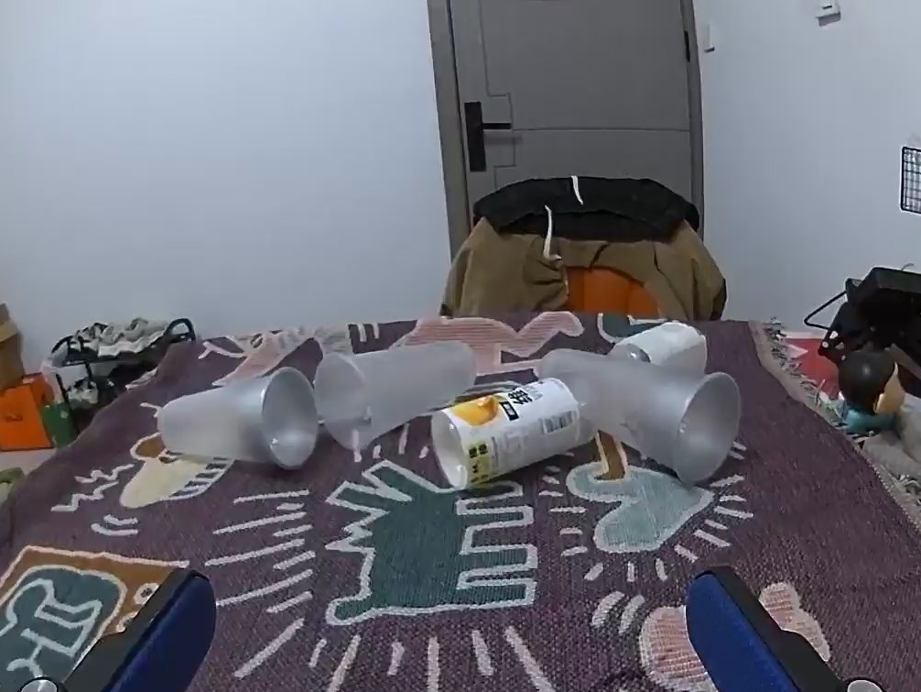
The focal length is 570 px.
Q: Looking at the front of a transparency of this image, is the white-and-yellow printed cup at pixel 505,432 on the left or right of the frosted cup at pixel 240,418?
A: right
Q: Was the camera aimed too far right to have the small white cup at pixel 661,347 centred?
A: no
